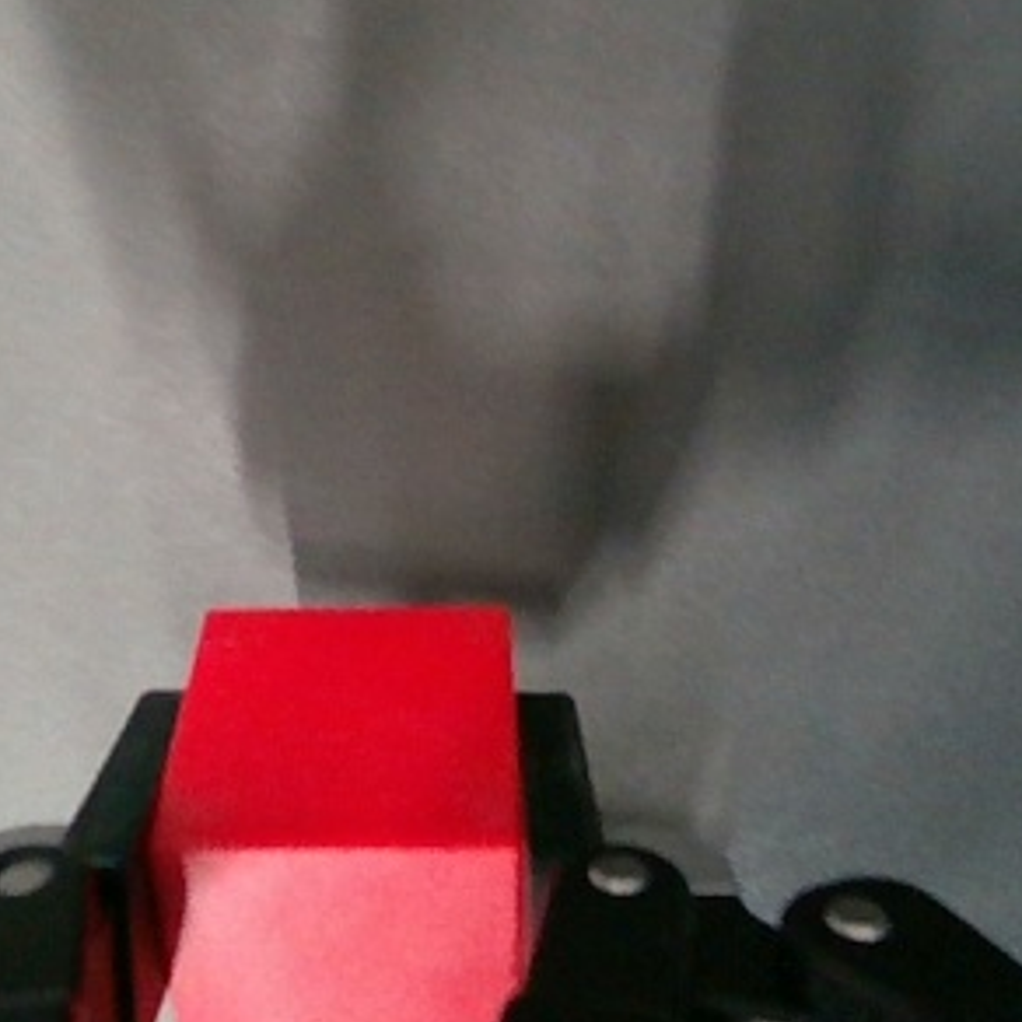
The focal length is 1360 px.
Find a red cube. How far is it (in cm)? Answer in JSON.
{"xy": [341, 852], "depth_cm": 12.3}
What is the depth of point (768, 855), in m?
0.192
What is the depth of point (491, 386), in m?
0.154
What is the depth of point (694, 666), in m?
0.174
